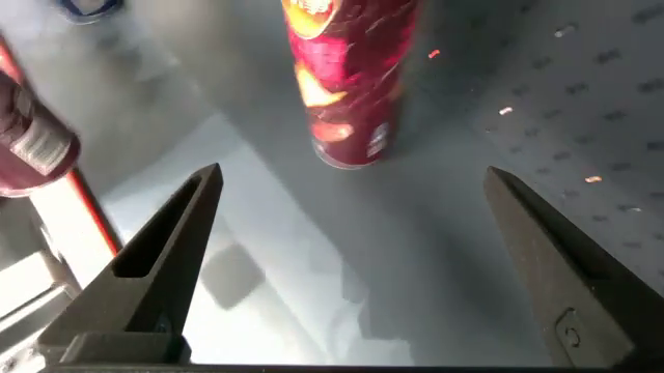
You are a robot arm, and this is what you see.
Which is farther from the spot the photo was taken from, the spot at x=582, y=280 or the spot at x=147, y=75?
The spot at x=147, y=75
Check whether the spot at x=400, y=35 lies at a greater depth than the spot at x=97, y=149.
No
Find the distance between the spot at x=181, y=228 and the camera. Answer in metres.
0.089 m
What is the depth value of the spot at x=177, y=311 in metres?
0.086 m
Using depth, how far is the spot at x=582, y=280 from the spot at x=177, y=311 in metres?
0.096 m
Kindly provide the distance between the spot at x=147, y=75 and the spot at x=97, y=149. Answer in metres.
0.089 m
